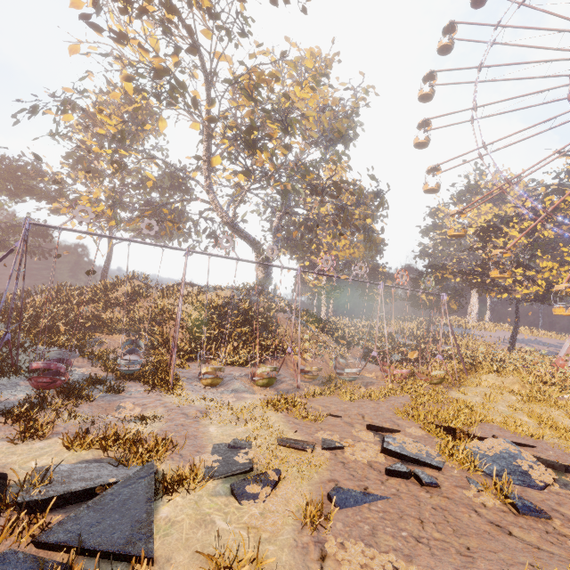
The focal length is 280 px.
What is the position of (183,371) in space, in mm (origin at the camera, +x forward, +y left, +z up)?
(15211, 5395, -4635)

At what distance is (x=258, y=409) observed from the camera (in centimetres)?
1081

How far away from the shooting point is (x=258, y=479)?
6.23 m

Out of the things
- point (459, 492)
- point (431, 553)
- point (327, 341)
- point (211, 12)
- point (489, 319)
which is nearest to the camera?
point (431, 553)

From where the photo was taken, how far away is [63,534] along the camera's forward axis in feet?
14.0

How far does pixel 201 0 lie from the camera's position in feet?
50.8

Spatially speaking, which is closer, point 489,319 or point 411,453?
point 411,453

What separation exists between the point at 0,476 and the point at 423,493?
29.0ft

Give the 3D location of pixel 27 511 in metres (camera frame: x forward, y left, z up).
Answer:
(4.58, 4.15, -3.64)

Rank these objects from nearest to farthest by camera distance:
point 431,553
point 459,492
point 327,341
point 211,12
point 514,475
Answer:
point 431,553, point 459,492, point 514,475, point 211,12, point 327,341

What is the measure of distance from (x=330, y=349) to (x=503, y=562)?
17835 millimetres

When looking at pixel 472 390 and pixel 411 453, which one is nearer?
pixel 411 453

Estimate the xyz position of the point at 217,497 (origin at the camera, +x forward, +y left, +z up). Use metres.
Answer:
(5.78, 1.36, -4.31)

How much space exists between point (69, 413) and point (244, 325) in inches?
496

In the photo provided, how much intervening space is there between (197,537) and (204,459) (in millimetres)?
2289

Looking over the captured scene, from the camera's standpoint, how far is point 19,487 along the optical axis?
213 inches

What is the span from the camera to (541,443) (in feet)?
34.7

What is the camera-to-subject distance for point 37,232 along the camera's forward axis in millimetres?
39469

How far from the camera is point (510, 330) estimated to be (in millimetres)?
59656

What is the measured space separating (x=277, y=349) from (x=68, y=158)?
3274 centimetres

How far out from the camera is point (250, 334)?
20469mm

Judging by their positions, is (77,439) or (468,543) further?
(77,439)

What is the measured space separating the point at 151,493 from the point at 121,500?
0.47 meters
